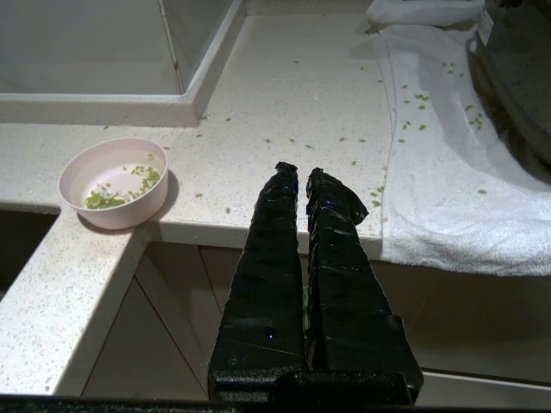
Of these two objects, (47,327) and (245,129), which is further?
(245,129)

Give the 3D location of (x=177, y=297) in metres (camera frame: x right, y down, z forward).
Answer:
(-0.145, 0.135, 0.547)

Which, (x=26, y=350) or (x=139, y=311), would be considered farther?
(x=139, y=311)

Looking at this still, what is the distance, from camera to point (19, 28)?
45.4 centimetres

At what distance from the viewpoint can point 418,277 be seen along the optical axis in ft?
1.462

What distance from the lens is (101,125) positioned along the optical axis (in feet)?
1.734

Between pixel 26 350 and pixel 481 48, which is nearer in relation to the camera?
pixel 26 350

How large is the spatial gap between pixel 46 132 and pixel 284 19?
50.4cm

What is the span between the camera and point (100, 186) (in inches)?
16.37

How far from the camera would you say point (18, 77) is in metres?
0.503

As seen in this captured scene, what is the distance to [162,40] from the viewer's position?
451 millimetres

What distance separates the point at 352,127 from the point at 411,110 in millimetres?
89

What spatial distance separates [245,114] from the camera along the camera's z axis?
0.537 metres

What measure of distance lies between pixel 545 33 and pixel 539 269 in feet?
0.757

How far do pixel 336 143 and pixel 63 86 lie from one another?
38.0cm

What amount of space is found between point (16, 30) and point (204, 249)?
36.4 centimetres

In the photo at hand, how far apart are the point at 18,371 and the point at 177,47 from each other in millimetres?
389

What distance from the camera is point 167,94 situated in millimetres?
502

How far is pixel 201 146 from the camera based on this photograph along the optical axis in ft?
1.608

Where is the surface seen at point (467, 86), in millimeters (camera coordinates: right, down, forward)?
(278, -173, 549)

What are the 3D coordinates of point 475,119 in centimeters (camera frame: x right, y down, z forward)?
(26.2, -11.4, 49.7)
